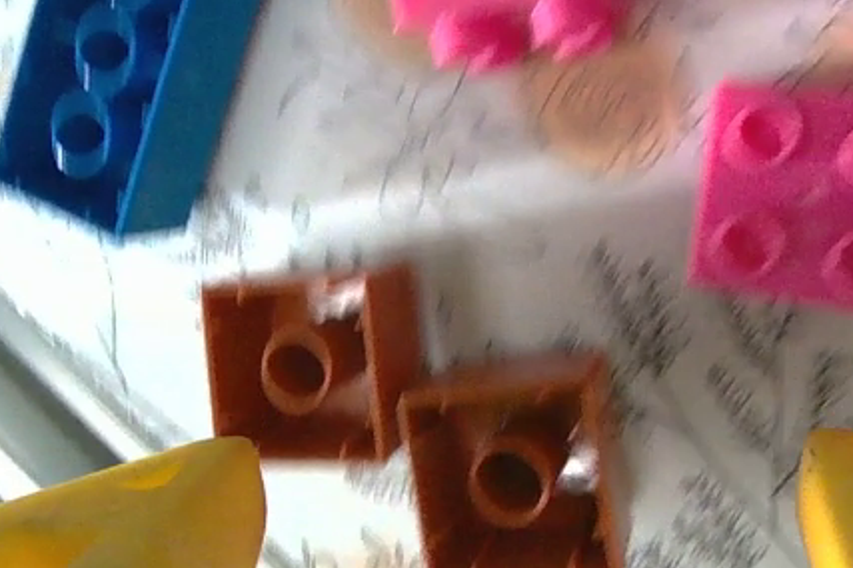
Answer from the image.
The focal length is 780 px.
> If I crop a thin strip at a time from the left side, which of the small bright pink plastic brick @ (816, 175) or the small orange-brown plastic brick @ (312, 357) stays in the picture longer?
the small bright pink plastic brick
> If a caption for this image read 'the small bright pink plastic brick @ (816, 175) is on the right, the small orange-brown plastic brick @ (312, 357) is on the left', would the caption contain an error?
no
